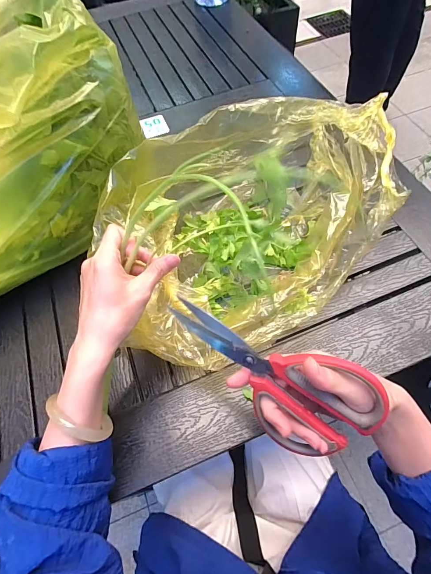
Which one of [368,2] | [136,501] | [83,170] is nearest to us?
[83,170]

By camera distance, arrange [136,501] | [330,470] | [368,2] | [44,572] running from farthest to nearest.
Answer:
[368,2]
[136,501]
[330,470]
[44,572]

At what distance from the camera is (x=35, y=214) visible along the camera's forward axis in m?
0.42

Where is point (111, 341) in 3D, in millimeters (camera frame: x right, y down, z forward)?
(-94, 49, 293)

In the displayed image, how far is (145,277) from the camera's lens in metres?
0.32

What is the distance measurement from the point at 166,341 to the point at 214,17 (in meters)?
0.95

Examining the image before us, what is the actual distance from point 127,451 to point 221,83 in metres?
0.74

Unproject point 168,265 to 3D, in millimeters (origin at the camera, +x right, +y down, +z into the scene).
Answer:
(-49, -22, 335)

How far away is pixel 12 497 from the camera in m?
0.29

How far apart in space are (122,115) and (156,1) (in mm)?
797

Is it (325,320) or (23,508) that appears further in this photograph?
(325,320)

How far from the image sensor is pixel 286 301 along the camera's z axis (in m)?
0.41

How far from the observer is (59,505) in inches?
11.13

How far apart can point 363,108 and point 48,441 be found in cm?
51.4

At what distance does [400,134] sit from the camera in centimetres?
166.2

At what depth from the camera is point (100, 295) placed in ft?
0.96

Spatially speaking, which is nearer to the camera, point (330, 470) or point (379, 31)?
point (330, 470)

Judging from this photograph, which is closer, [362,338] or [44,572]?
[44,572]

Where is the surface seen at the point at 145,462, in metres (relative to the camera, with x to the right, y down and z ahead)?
(-0.079, 0.200, 0.373)

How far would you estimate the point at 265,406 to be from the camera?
27.2 cm

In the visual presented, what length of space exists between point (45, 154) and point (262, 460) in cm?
54.0

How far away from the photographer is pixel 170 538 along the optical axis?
48.6 cm

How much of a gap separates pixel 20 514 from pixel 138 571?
0.37 m
